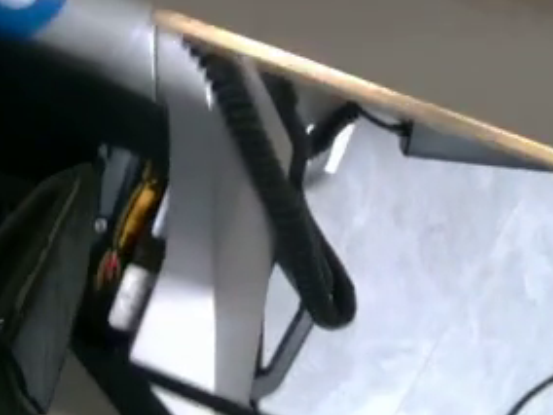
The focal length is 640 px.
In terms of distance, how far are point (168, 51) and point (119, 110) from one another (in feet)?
0.164

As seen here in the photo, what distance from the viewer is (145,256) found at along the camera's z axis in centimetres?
46.4

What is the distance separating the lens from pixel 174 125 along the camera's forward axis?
401mm

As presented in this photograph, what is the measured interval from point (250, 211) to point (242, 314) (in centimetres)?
9.1

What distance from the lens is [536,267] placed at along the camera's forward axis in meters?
0.717

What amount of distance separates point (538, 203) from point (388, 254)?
0.556ft

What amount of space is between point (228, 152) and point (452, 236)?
0.366 m

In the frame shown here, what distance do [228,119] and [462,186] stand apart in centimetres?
35.1

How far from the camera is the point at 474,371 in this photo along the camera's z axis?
795mm

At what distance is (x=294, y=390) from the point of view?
82.5cm

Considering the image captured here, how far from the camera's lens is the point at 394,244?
699 mm

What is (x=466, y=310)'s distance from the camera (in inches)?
29.40

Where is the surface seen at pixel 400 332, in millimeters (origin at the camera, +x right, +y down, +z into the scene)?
(149, 150, 762)

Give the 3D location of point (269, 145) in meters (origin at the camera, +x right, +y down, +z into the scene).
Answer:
(-0.004, -0.041, 0.411)

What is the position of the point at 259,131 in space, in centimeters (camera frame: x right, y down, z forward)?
(-1.1, -4.8, 40.4)

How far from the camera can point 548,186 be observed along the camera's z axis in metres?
0.668

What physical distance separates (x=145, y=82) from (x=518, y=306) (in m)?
0.550

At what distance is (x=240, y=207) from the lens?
0.437 meters

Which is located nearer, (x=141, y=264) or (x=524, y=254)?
(x=141, y=264)
